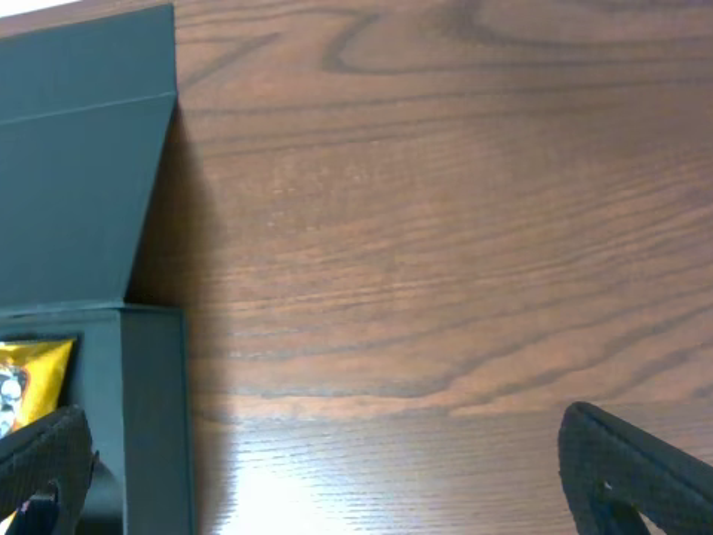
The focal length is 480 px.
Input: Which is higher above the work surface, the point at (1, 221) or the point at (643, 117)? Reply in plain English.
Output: Of the point at (1, 221) and the point at (643, 117), the point at (1, 221) is higher.
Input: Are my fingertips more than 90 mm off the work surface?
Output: yes
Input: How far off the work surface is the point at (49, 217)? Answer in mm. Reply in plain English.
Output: Measured up from the work surface, the point at (49, 217) is at 52 mm.
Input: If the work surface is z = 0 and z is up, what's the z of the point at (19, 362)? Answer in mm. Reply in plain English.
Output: The point at (19, 362) is 28 mm above the work surface.
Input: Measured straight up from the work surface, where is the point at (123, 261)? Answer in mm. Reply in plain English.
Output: Measured up from the work surface, the point at (123, 261) is at 71 mm.
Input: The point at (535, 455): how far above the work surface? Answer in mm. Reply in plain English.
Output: Relative to the work surface, the height of the point at (535, 455) is 0 mm.
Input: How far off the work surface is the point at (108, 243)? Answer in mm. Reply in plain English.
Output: Measured up from the work surface, the point at (108, 243) is at 64 mm.
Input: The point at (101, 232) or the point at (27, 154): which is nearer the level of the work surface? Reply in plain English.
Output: The one that's lower is the point at (27, 154).
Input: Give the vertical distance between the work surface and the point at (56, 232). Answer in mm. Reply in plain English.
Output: The point at (56, 232) is 57 mm above the work surface.
